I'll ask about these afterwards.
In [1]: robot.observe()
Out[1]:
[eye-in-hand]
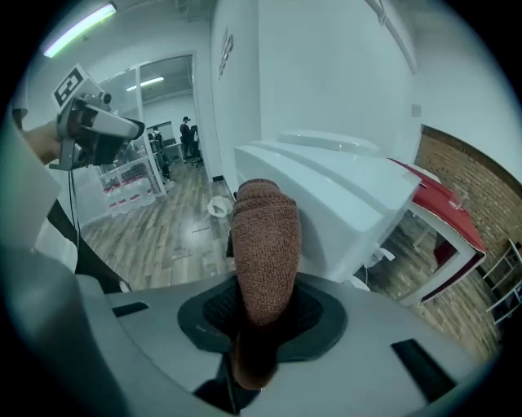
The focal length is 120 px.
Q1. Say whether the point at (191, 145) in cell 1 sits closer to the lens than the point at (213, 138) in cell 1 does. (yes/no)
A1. No

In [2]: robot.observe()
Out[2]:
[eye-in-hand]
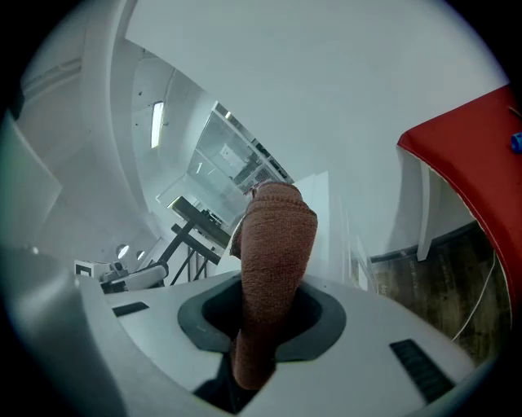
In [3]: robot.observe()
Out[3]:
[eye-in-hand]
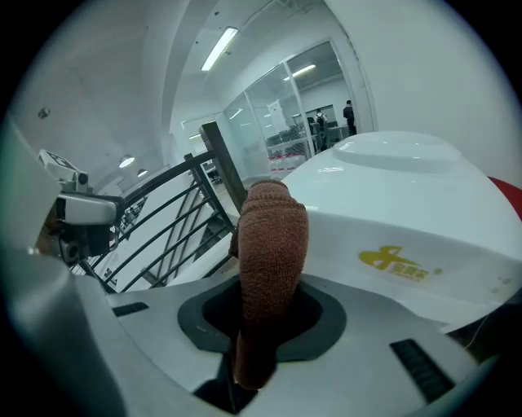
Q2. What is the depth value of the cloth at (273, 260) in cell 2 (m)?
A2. 0.07

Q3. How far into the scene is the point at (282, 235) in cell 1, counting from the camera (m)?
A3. 0.07

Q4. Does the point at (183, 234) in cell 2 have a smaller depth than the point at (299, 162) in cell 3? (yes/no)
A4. Yes

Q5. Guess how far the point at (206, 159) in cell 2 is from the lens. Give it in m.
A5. 3.21

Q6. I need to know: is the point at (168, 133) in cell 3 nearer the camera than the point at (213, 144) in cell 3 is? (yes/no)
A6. No

